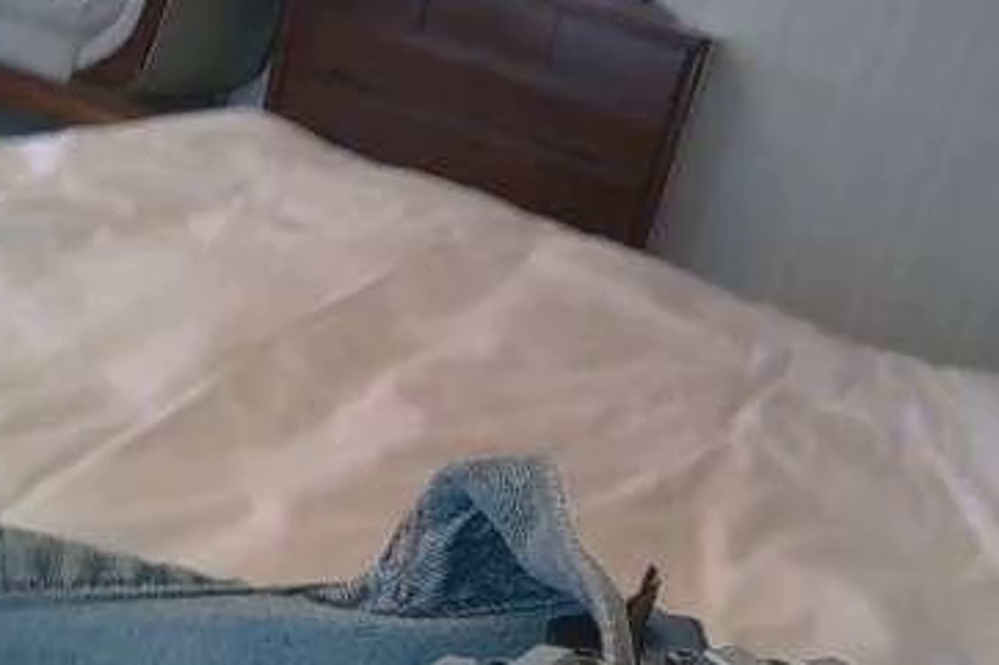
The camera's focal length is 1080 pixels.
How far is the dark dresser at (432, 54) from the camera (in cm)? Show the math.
True size ≈ 112.1 cm
Opposite edges: (286, 6), (679, 137)
Apparent size = √((679 - 286)² + (137 - 6)²) = 414 px
Depth = focal length × true size / apparent size = 1080 × 112.1 / 414 = 292.4 cm
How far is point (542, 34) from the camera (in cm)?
281.8
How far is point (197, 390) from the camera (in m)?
0.72
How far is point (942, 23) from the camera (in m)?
3.07
